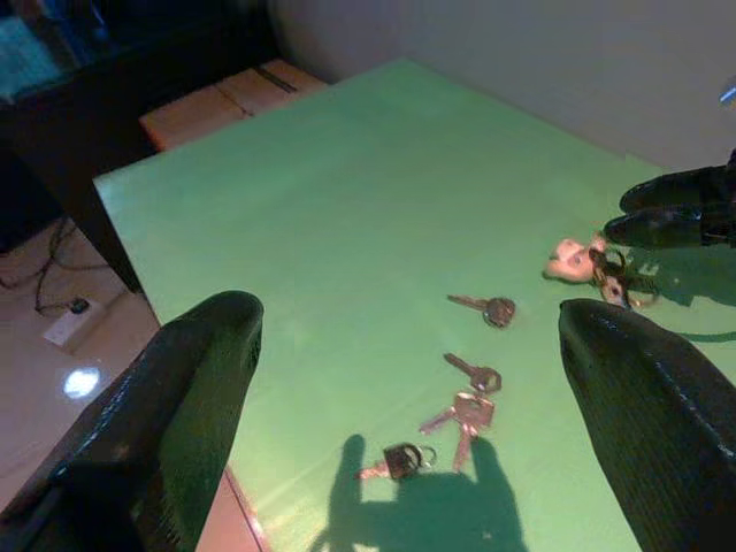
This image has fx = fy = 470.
### Checking: how far is the spot at pixel (660, 305) from my camera right now? Use inches. Use a full sentence.
The distance between the lens and the spot at pixel (660, 305) is 13.9 inches.

### the camera and the spot at pixel (648, 519) more than 1.5 inches apart? Yes or no?
Yes.

### How far from the camera would you say the spot at pixel (228, 235) is? Use inches. Use a full sentence.
From where the picture was taken, the spot at pixel (228, 235) is about 17.6 inches away.

